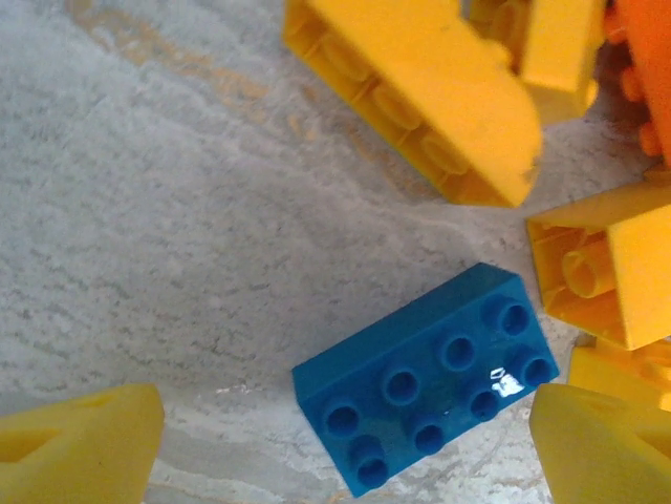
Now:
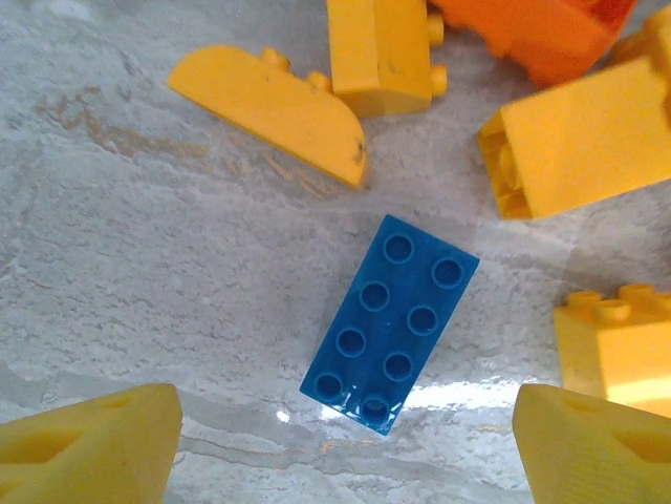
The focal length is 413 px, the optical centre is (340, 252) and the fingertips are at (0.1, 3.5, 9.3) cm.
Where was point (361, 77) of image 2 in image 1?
[557, 72]
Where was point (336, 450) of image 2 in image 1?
[345, 502]
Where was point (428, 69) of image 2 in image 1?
[586, 81]
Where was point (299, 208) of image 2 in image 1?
[372, 205]
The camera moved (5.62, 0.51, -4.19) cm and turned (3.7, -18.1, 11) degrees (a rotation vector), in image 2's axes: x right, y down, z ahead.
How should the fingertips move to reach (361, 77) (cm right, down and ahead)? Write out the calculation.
In image 1: (557, 72)
Lens distortion: small
With the camera's turn undone = (557, 72) rotated by (-3.7, 18.1, -11) degrees = (702, 4)
Disparity in x = 702 − 361 = 341 px
Pixels from centre = 702 − 340 = 362 px
Depth = (focal length × move right − pixels from centre × move ahead) ÷ disparity = (413 × 5.62 − 362 × (-4.19)) ÷ 341 = (2321.06 − (-1516.78)) ÷ 341 = 3837.84 ÷ 341 = 11.3 cm
Right of the camera = (x − centre x) × depth ÷ focal length = (361 − 340) × 11.3 ÷ 413 = 0.6 cm
Down from the camera = (y − centre y) × depth ÷ focal length = (77 − 252) × 11.3 ÷ 413 = -4.8 cm
From the fingertips = (right, down, depth) − fingertips = (0.6, -4.8, 11.3) − (0.1, 3.5, 9.3) = (0.5, -8.3, 2.0) cm
Would the fingertips close on that exact spot? no
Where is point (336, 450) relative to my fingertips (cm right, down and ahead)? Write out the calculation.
In image 1: (345, 502)
Lens distortion: small
With the camera's turn undone = (345, 502) rotated by (-3.7, 18.1, -11) degrees = (541, 542)
Disparity in x = 541 − 336 = 205 px
Pixels from centre = 541 − 340 = 201 px
Depth = (focal length × move right − pixels from centre × move ahead) ÷ disparity = (413 × 5.62 − 201 × (-4.19)) ÷ 205 = (2321.06 − (-842.19)) ÷ 205 = 3163.25 ÷ 205 = 15.4 cm
Right of the camera = (x − centre x) × depth ÷ focal length = (336 − 340) × 15.4 ÷ 413 = -0.1 cm
Down from the camera = (y − centre y) × depth ÷ focal length = (450 − 252) × 15.4 ÷ 413 = 7.4 cm
From the fingertips = (right, down, depth) − fingertips = (-0.1, 7.4, 15.4) − (0.1, 3.5, 9.3) = (-0.2, 3.9, 6.1) cm
Would the fingertips close on that exact spot? no
